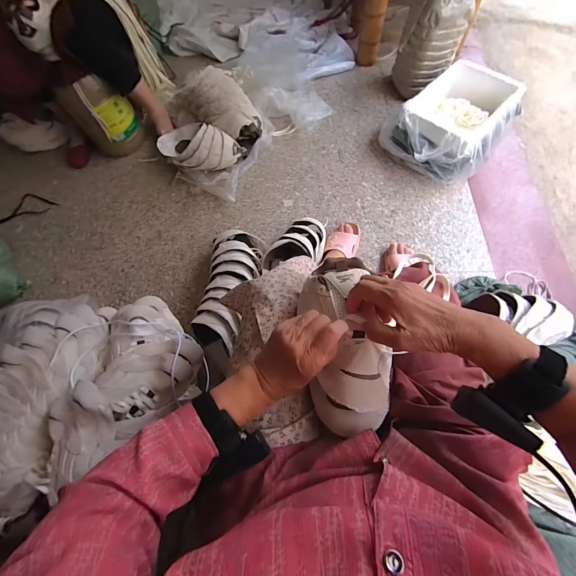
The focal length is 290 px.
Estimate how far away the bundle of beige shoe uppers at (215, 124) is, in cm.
107.6
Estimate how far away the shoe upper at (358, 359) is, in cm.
38.5
